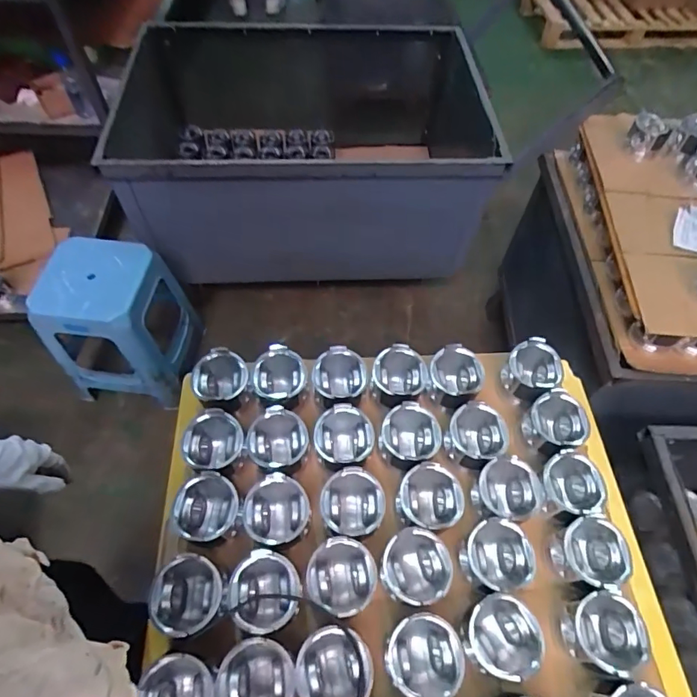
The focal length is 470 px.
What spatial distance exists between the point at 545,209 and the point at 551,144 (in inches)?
9.04

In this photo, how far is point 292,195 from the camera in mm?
1287

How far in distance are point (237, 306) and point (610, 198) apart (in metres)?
1.346

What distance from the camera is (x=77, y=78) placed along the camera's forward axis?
152.2 cm

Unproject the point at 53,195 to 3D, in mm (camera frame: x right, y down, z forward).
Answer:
(-1010, -524, 1616)

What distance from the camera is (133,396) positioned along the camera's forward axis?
1.564 metres

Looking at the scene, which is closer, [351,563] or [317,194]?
[351,563]

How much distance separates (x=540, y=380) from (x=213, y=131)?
144.4 centimetres

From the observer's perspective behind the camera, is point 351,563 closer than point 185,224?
Yes

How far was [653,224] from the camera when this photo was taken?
40.87 inches

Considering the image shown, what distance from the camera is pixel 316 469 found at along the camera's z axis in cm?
68.1

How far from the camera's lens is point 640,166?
1.123m

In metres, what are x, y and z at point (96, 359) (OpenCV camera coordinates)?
(-0.826, 0.034, 1.546)

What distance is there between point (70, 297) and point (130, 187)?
319 mm

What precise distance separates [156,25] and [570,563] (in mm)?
1778

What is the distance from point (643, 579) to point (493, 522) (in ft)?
0.882

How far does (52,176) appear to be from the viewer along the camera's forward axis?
165.0cm

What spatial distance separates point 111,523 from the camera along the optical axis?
136.5 centimetres

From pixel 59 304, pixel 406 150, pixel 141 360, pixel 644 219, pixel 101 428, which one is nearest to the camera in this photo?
pixel 644 219

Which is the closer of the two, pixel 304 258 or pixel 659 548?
pixel 659 548

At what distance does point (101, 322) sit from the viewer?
1.175 m

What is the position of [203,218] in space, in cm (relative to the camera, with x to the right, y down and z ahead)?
(-40.5, -36.4, 132.0)

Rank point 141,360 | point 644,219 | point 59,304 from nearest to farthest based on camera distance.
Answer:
point 644,219 → point 59,304 → point 141,360
